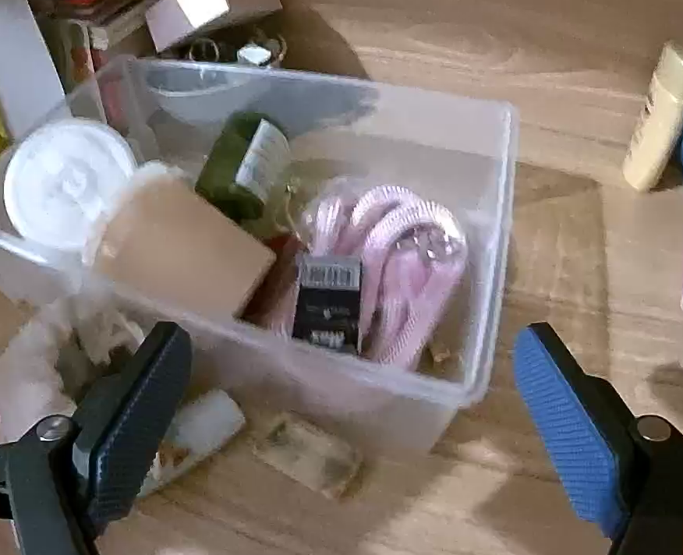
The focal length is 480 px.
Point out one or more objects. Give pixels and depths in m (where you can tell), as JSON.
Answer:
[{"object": "clear plastic bin", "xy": [483, 234]}, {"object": "white round lid", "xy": [66, 187], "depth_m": 0.182}]

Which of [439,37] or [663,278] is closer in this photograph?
[663,278]

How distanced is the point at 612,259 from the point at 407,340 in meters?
0.145

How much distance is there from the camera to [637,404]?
0.192 metres

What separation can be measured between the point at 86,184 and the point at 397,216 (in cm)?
14.6

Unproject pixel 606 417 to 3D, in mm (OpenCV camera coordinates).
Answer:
(48, 27, 76)

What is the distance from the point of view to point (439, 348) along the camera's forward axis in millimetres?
212

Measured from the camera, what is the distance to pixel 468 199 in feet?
0.896

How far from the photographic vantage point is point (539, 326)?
107 mm

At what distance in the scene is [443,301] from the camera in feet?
0.667

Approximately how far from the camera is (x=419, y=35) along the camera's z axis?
0.304 metres

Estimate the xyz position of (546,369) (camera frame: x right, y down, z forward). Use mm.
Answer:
(44, 21, 96)

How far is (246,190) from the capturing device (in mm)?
243

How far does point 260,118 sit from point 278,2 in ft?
0.419

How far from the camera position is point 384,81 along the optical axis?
1.117 feet

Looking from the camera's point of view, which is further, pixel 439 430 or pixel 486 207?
pixel 486 207

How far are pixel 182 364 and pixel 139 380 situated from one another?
1.8 centimetres

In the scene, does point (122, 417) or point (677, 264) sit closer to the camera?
point (122, 417)
